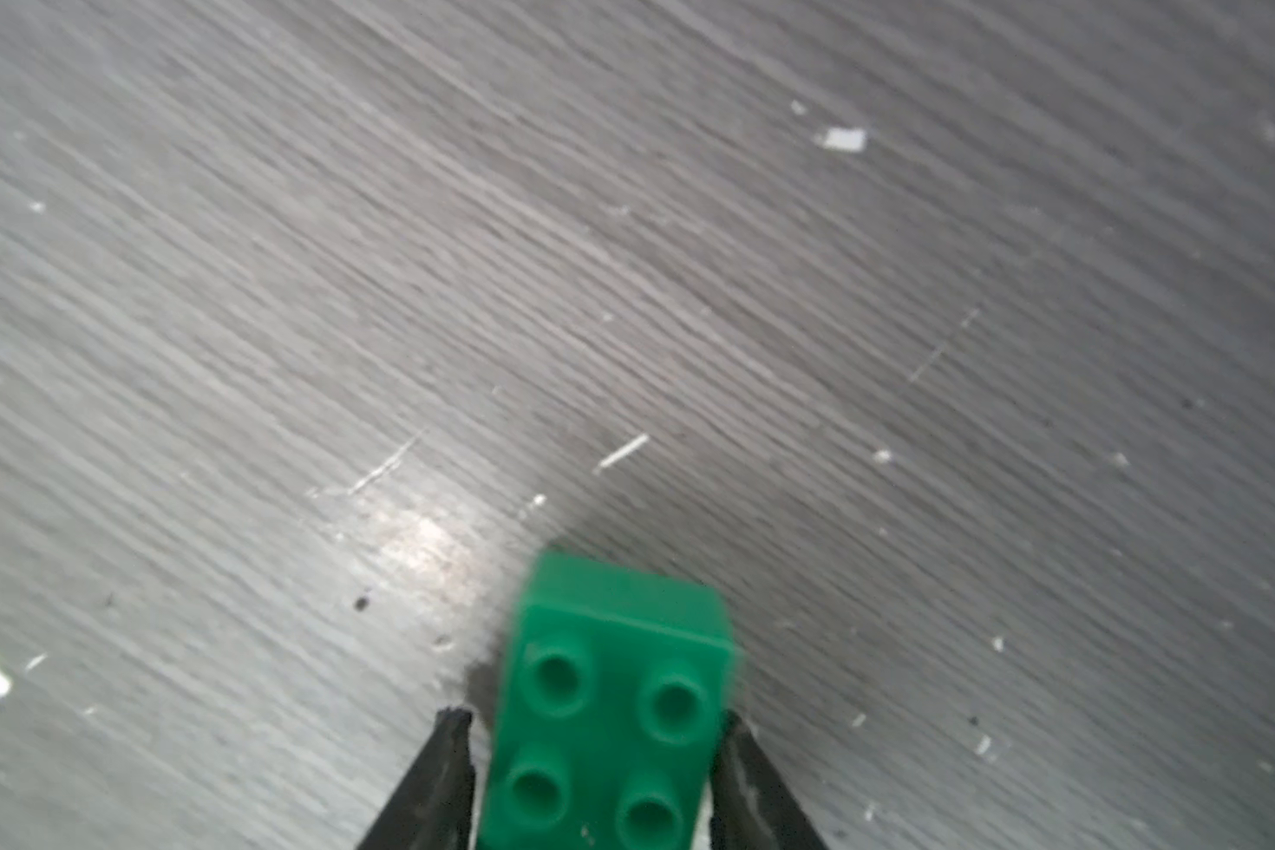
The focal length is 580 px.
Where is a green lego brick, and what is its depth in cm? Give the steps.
Position in the image: (622, 648)
Edge pixels: (495, 733), (706, 777)
Size in the image = sqrt((706 - 495)^2 + (777 - 733)^2) = 216 px
Real size: about 3.0 cm
Distance = focal length * real size / size in the image = 580 * 3.0 / 216 = 8.1 cm
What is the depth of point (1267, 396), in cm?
8.9
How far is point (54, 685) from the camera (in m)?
0.107
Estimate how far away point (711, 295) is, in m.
0.093
